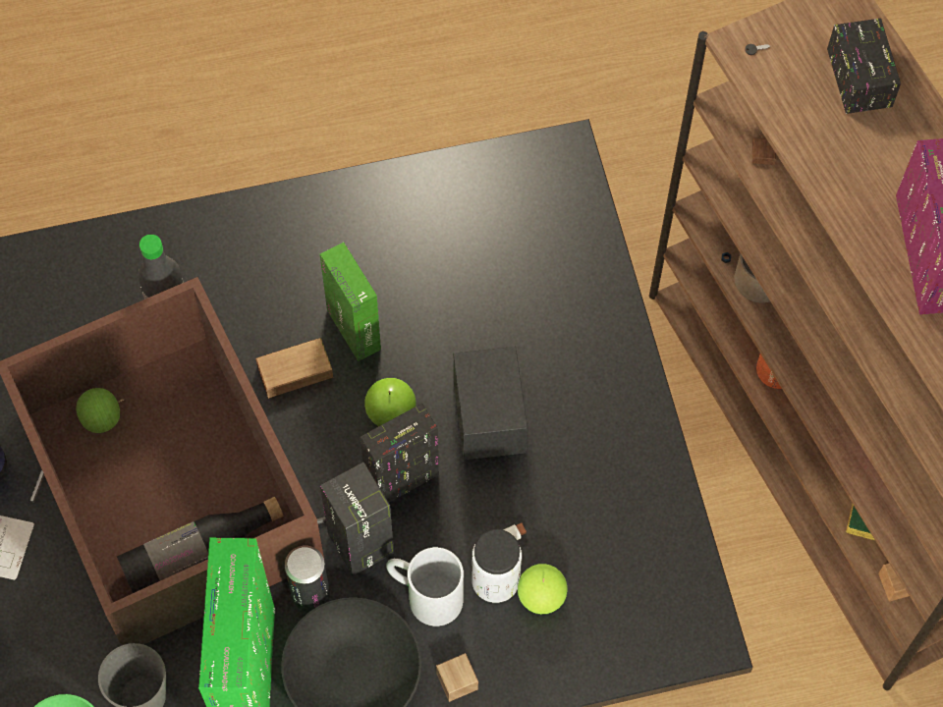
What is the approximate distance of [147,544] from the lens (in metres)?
2.85

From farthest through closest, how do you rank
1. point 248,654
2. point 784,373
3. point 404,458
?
point 784,373 > point 404,458 > point 248,654

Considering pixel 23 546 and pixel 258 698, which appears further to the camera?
pixel 23 546

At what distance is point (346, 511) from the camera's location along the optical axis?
272.2 cm

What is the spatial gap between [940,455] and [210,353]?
42.62 inches

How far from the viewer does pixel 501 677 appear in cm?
282.9

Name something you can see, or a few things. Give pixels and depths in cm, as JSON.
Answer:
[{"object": "cube", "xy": [457, 677], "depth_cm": 278.5}, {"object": "cup", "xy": [133, 677], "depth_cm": 281.8}]

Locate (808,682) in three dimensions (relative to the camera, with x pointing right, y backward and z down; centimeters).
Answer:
(59.4, -364.8, 58.0)

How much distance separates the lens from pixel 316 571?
2750 mm

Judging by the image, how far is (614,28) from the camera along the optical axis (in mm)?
4213

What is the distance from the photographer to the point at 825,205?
9.929 feet

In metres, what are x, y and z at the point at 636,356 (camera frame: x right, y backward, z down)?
(0.241, -3.030, 0.005)

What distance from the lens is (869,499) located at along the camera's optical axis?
340.2 centimetres

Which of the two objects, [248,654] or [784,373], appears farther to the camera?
[784,373]

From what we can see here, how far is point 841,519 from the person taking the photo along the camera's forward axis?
140.72 inches

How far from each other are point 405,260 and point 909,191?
29.20 inches

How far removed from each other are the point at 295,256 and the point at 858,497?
102.3 centimetres

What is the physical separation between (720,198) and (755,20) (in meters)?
0.37
